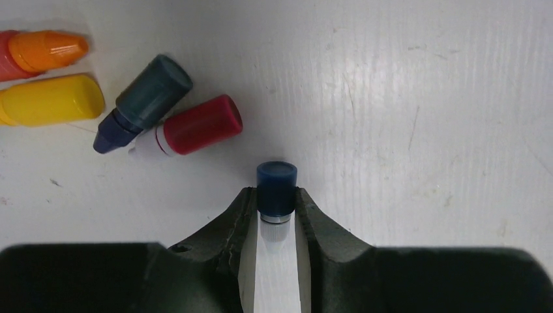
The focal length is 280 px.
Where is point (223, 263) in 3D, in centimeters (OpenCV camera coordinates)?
(-1.3, 2.3, 6.2)

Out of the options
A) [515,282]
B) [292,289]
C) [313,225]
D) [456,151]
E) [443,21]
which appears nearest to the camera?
[515,282]

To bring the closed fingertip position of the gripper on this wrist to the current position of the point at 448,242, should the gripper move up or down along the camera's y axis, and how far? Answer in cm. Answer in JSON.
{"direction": "down", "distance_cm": 3.4}

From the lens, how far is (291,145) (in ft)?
0.50

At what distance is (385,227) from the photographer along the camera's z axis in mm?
171

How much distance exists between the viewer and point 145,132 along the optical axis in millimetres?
141

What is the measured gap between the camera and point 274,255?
177 millimetres

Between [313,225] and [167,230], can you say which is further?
[167,230]

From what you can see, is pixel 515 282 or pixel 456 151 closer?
pixel 515 282

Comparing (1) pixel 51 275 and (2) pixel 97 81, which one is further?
(2) pixel 97 81

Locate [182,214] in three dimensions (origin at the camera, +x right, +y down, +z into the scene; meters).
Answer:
(-0.058, 0.032, 0.168)

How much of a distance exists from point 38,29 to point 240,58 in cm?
9.7

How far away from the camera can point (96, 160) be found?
0.513ft

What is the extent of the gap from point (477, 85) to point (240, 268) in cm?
14.5

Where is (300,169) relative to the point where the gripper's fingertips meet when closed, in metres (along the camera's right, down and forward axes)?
(0.013, -0.013, 0.009)

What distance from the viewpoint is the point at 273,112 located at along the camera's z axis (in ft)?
0.48

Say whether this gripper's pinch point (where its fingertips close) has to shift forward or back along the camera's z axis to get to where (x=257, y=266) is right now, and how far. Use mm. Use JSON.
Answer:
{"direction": "forward", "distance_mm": 31}

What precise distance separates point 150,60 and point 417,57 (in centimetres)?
13.2

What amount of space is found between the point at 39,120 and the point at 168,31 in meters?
0.07

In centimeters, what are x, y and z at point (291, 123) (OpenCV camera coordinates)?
(0.6, -1.9, 14.9)

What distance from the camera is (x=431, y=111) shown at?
0.484 feet

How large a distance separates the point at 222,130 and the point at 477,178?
0.14 m

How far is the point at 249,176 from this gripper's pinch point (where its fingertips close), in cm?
2.1

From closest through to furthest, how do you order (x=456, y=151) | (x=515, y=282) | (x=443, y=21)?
1. (x=515, y=282)
2. (x=443, y=21)
3. (x=456, y=151)

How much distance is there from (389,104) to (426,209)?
2.69 inches

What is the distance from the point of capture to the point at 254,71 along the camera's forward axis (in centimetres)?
14.1

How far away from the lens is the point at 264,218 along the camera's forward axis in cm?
14.5
